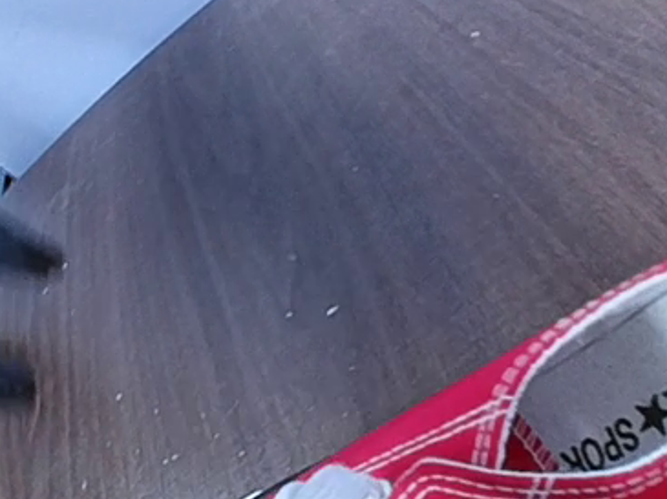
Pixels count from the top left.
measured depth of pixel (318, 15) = 37.9 cm
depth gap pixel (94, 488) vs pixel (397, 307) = 4.0 cm
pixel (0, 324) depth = 41.3 cm
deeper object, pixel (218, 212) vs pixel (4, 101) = pixel (4, 101)
